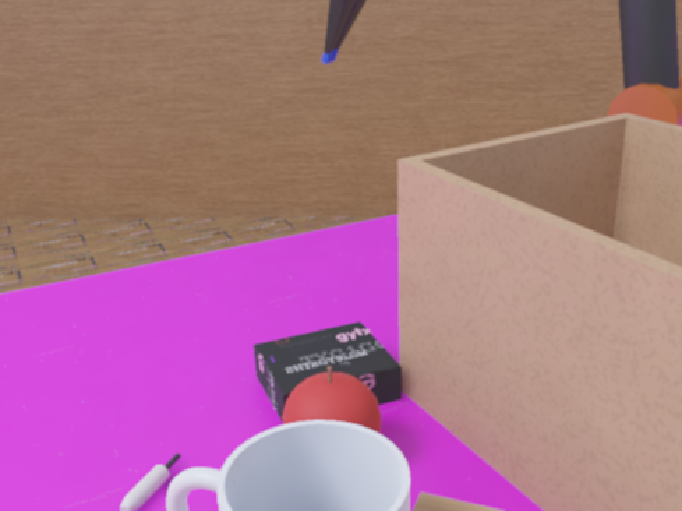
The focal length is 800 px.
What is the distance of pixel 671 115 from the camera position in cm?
66.6

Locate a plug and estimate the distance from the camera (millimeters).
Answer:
[148,486], 467 millimeters

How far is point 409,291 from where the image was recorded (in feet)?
1.726

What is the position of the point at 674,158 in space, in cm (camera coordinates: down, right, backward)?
(-6.6, 22.9, -54.9)

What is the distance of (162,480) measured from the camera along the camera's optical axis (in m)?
0.477

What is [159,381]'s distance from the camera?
0.591 metres

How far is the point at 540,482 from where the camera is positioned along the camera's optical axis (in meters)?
0.445

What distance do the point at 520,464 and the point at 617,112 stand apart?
36.4 cm

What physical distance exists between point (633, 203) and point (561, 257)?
0.230 metres

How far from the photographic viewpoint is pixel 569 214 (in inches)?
22.88

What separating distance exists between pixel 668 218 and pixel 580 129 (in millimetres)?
89

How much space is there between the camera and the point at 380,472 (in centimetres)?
39.0

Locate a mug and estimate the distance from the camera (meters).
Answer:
(307, 503), 0.415 meters

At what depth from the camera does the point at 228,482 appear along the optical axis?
366 millimetres

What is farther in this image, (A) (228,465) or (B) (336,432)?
(B) (336,432)

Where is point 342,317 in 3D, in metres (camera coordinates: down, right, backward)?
(0.053, 0.001, -0.674)

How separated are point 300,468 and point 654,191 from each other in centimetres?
33.2
